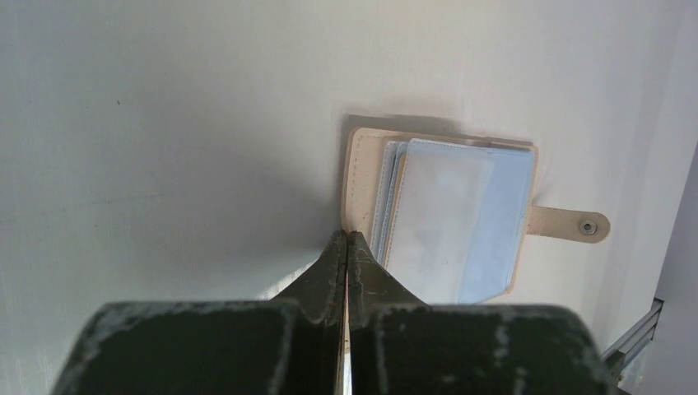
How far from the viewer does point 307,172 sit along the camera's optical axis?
0.446 ft

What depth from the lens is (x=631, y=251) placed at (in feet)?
1.432

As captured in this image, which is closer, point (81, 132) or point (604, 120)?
point (81, 132)

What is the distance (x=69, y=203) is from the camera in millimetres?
94

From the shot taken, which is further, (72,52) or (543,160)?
(543,160)

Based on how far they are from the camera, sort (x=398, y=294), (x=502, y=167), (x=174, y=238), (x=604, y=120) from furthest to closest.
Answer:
1. (x=604, y=120)
2. (x=502, y=167)
3. (x=174, y=238)
4. (x=398, y=294)

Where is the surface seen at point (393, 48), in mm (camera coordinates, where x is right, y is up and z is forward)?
(18, 63, 148)

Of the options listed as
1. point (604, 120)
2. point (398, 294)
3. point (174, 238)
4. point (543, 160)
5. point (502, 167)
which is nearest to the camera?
point (398, 294)

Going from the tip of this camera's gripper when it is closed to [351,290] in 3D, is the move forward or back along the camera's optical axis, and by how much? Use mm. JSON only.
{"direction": "back", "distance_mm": 60}

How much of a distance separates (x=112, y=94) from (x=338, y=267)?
78mm

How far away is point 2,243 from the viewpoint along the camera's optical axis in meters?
0.088

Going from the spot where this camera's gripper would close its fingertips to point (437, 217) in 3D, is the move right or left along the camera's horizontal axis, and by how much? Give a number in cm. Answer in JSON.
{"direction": "right", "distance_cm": 4.6}

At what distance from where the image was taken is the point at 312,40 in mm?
126

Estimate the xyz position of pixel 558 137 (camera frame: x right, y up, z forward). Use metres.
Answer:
(0.150, 0.044, 0.253)

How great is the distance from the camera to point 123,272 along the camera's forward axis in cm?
10.6

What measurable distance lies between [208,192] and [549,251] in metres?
0.272

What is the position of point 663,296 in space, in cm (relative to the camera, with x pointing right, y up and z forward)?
(55.6, -17.4, 62.2)

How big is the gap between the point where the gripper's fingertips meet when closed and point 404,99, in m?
0.068

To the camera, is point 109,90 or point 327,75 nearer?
point 109,90

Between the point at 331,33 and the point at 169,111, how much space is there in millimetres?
64

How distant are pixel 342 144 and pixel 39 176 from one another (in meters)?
0.095

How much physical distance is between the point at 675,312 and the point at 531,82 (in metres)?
0.663

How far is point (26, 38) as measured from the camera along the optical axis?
83mm

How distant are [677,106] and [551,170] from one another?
0.990 ft

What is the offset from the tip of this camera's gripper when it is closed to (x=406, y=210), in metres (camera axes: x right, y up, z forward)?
(0.028, 0.012, 0.018)

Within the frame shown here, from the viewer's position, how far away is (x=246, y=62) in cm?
11.4

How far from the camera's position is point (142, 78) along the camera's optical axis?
0.322ft
